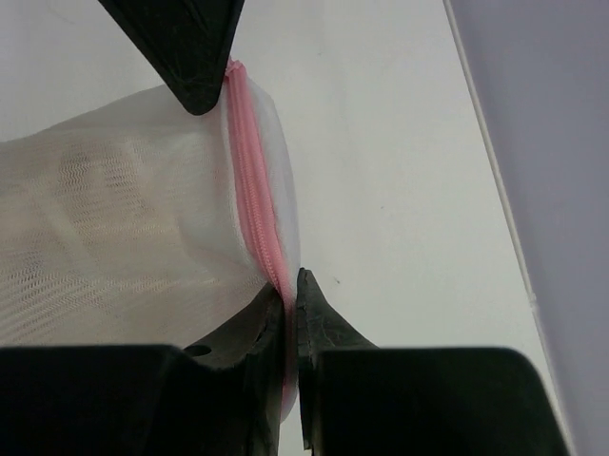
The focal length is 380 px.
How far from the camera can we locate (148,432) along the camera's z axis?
0.03 m

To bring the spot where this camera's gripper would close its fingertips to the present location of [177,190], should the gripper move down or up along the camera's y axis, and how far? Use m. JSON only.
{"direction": "up", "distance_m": 0.043}

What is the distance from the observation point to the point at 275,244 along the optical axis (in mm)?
137

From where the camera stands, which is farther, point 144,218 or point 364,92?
point 364,92

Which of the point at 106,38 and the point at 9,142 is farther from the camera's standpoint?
the point at 106,38

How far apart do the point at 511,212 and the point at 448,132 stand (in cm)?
14.0

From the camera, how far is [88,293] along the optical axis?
0.23 metres

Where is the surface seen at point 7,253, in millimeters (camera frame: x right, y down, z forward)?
(-184, 14, 229)

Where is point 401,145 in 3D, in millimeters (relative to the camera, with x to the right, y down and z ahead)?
(108, -97, 428)

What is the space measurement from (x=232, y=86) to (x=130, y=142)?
0.315 feet

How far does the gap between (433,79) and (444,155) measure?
0.348 feet

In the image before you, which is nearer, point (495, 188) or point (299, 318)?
point (299, 318)

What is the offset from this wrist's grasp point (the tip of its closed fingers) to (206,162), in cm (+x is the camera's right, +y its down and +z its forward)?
(-4.9, -5.6, 5.5)

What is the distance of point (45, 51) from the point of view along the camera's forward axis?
10.92 inches

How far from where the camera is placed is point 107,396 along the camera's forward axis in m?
0.03

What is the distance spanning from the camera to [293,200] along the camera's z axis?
34.3 cm

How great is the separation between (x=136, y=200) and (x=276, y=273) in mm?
138

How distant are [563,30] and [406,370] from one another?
21.87 inches

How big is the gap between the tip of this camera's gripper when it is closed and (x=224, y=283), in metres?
0.09

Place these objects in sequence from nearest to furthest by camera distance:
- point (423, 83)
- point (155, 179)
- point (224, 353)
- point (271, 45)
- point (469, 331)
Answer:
point (224, 353)
point (155, 179)
point (271, 45)
point (469, 331)
point (423, 83)

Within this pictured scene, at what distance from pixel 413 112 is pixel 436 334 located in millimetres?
258

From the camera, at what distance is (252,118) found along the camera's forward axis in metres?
0.16

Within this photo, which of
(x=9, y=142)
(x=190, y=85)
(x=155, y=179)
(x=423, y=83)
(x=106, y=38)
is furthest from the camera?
(x=423, y=83)

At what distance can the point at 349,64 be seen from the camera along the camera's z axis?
0.42m

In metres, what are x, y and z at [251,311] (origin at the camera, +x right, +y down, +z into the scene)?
(-0.015, 0.021, 0.100)

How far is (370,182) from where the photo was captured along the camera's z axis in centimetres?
39.5

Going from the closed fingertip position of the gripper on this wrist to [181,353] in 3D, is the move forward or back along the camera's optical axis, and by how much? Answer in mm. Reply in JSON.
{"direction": "back", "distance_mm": 115}
